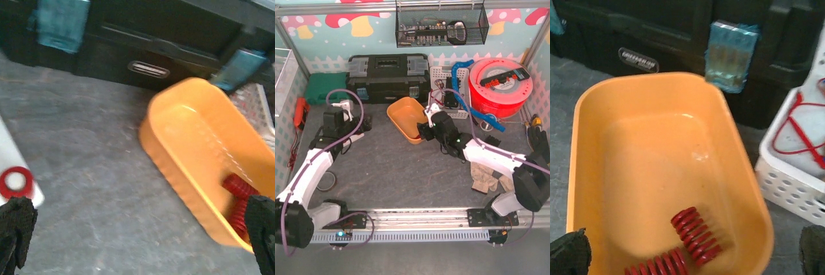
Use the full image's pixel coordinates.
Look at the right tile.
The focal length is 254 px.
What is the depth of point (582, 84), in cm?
38.2
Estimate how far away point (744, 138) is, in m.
0.34
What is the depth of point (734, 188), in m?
0.27
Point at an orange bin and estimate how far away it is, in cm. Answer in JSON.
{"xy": [642, 162], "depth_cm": 30.7}
